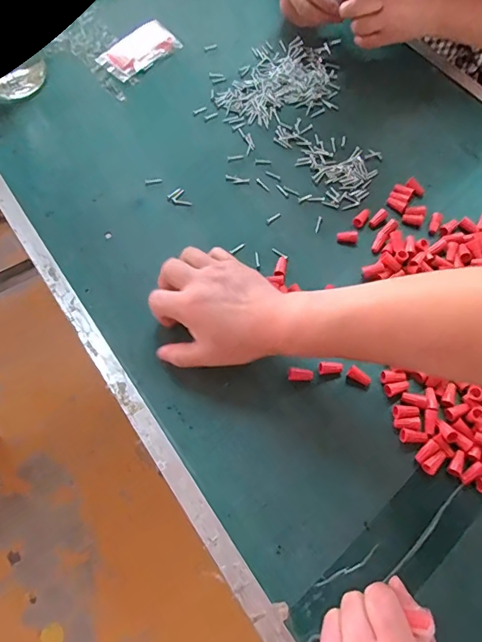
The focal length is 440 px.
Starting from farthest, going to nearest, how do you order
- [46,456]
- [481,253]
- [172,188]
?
[46,456] > [172,188] > [481,253]

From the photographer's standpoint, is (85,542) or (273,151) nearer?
(273,151)

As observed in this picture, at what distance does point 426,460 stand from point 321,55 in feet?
1.795

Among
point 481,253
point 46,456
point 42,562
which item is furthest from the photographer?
point 46,456

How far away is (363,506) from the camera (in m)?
0.388

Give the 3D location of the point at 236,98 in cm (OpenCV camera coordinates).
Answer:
(-0.6, -29.2, 58.0)

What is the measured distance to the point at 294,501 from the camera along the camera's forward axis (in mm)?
388

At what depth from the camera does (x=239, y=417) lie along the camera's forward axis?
419 mm

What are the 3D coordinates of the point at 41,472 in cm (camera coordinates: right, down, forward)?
(-49.0, 37.4, 109.2)

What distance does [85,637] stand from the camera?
3.157ft

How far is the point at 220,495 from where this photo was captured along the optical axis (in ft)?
1.270

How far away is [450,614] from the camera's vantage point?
354 millimetres

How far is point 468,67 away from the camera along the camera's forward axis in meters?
0.676

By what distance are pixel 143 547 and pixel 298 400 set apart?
0.859m

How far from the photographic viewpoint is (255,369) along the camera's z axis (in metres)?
0.433

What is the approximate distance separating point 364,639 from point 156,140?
1.771 ft

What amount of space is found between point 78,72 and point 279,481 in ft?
1.910

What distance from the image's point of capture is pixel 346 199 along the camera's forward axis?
0.518m

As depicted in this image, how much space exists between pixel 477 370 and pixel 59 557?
1.053 metres

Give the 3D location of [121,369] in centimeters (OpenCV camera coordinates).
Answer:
(-11.7, 4.7, 43.3)

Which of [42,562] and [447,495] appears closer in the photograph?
[447,495]

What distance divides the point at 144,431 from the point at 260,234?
0.245m

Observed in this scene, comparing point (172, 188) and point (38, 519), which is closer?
point (172, 188)
